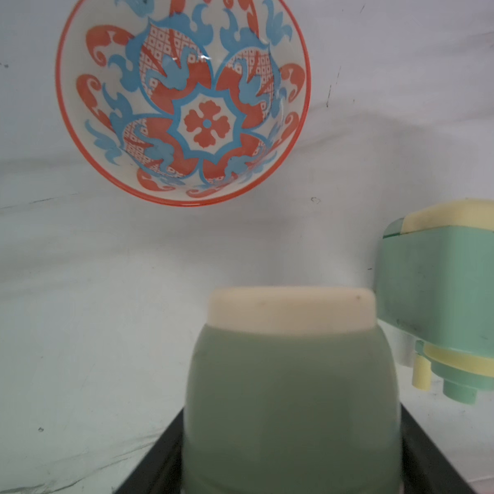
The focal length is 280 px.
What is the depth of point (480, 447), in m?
0.191
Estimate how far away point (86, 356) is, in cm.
17.4
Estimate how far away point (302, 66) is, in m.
0.141
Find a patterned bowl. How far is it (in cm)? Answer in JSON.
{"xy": [185, 97], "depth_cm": 17.7}
